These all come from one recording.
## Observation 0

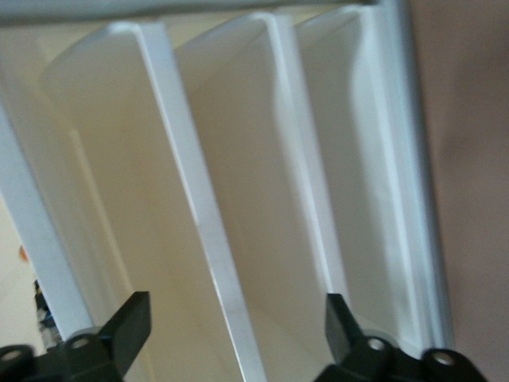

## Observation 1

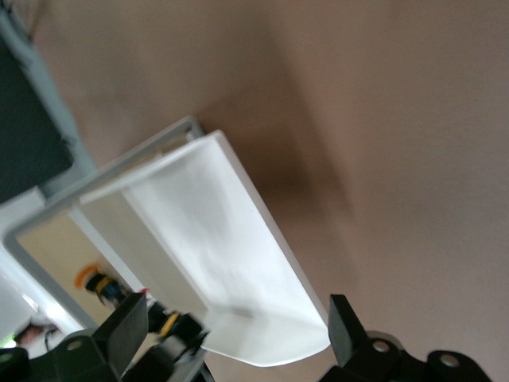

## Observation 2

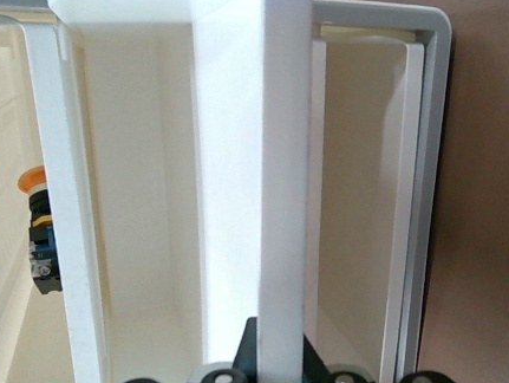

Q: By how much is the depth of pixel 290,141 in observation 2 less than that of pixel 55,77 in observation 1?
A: 53.2 centimetres.
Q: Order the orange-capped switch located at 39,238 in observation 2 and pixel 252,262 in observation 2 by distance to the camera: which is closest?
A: Pixel 252,262 in observation 2.
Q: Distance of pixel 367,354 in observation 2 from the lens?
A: 35.3 centimetres.
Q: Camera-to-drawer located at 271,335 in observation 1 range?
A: 37.9 centimetres.
